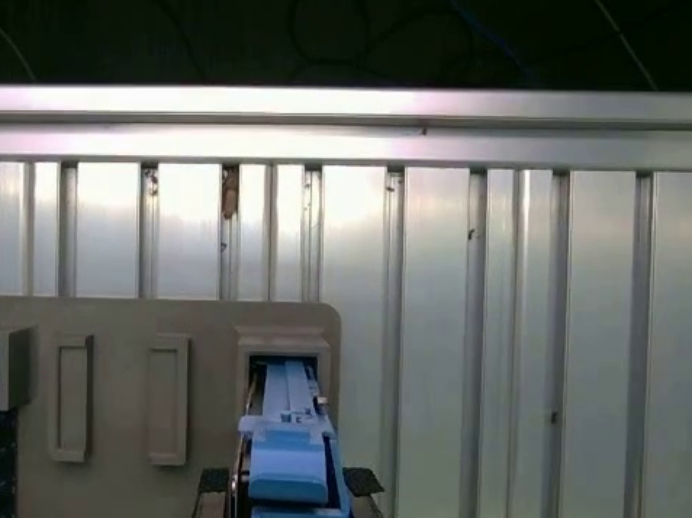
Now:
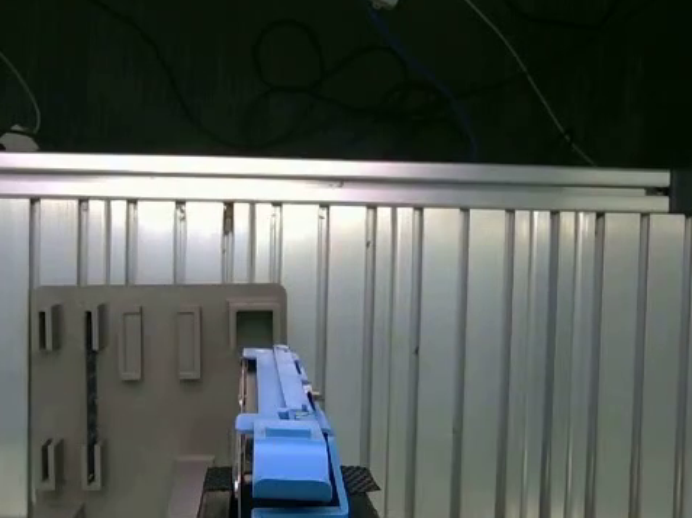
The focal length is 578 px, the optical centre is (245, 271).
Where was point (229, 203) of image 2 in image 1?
[232, 166]
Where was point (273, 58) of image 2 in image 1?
[310, 25]
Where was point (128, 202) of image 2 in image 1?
[63, 165]
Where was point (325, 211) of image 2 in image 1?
[397, 178]
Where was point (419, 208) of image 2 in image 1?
[562, 171]
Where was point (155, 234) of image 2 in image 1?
[108, 217]
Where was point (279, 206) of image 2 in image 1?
[317, 171]
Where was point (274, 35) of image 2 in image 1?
out of view
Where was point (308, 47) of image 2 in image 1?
[352, 10]
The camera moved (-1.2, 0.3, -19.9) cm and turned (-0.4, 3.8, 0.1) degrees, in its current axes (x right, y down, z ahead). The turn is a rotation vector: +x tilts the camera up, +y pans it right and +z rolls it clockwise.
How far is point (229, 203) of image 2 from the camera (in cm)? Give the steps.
Match in image 1: (232, 166)
Lens distortion: small
With the camera's turn undone = (232, 166) rotated by (0.4, -3.8, -0.1) degrees = (193, 161)
Disparity in y = 161 − 203 = -42 px
Pixels from centre = 161 − 271 = -110 px
Depth = (focal length × move down − pixels from centre × move ahead) ÷ disparity = (578 × 0.3 − (-110) × (-19.9)) ÷ (-42) = (173.4 − 2189) ÷ (-42) = -2015.6 ÷ (-42) = 48.0 cm
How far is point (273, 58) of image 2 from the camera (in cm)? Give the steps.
Match in image 1: (310, 25)
Lens distortion: small
With the camera's turn undone = (310, 25) rotated by (0.4, -3.8, -0.1) degrees = (271, 21)
Disparity in y = 21 − 58 = -37 px
Pixels from centre = 21 − 271 = -250 px
Depth = (focal length × move down − pixels from centre × move ahead) ÷ disparity = (578 × 0.3 − (-250) × (-19.9)) ÷ (-37) = (173.4 − 4975) ÷ (-37) = -4801.6 ÷ (-37) = 129.8 cm
